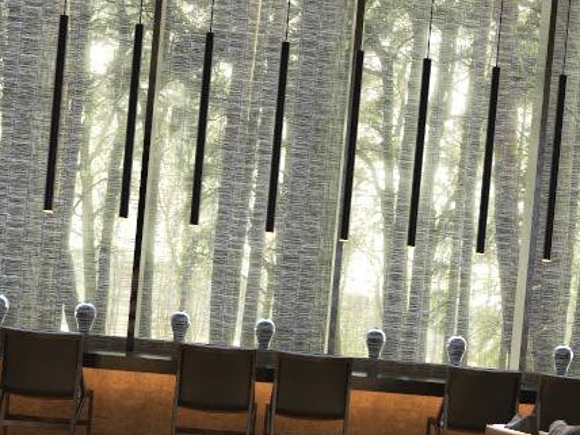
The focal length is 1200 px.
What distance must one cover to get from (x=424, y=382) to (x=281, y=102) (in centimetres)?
208

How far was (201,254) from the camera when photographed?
2215 centimetres

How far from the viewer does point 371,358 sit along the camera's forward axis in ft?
30.2

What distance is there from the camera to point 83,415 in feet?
25.7

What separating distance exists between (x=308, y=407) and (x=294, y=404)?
0.27ft

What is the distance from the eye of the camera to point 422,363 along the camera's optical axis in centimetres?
919

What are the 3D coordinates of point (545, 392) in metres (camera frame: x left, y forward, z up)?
(-1.56, 7.19, -1.06)

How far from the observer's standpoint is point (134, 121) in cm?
805

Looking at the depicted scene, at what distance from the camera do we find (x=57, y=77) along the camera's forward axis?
26.4ft

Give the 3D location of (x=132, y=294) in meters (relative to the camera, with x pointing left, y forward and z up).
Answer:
(1.17, 9.12, -0.59)

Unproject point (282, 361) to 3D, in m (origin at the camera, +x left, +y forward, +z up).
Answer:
(0.05, 7.15, -0.86)

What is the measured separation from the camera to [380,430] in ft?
25.9

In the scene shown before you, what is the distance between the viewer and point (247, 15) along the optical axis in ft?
30.8

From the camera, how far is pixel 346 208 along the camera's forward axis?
8.03 metres
